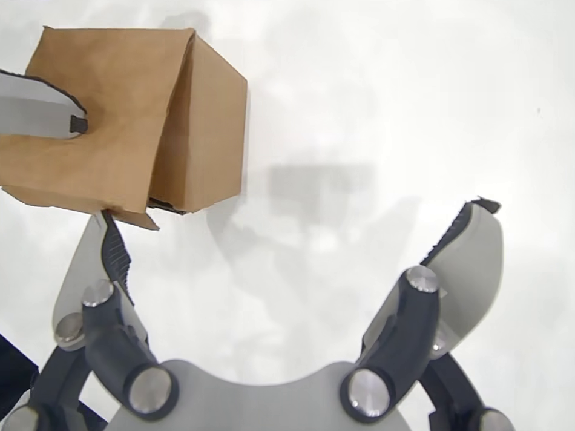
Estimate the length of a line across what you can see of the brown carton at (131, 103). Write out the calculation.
Real span ≈ 7.5 cm
Opposite edges: (110, 210), (146, 30)
Span in the image = √((146 - 110)² + (210 - 30)²) = 184 px
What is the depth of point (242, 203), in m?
0.21
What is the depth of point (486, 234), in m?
0.08
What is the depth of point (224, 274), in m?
0.22
